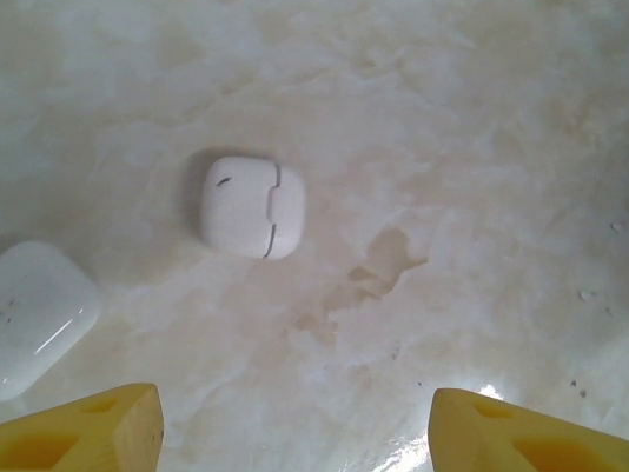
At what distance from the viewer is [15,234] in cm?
19.0

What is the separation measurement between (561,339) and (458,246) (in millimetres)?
81

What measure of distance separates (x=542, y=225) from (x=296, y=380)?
0.170 meters

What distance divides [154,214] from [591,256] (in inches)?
9.84

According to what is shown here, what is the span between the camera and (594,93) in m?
0.304

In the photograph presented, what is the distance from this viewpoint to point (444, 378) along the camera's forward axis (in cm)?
24.0

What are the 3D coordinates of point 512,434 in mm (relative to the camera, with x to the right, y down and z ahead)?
(31, 31, 72)

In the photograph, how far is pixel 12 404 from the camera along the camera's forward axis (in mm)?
180

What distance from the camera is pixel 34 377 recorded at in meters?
0.174

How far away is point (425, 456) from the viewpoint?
0.229 metres

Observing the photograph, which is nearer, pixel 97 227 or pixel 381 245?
pixel 97 227

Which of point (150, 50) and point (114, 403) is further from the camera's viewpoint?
point (150, 50)

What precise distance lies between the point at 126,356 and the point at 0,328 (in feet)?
0.163

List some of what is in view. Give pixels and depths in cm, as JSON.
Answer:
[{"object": "pale marbled tabletop", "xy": [489, 191], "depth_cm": 26.7}]

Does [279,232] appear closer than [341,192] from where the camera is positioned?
Yes

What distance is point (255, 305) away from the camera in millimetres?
216

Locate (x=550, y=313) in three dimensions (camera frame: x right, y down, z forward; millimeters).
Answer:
(133, 44, 266)

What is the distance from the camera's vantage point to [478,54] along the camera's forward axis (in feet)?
0.923
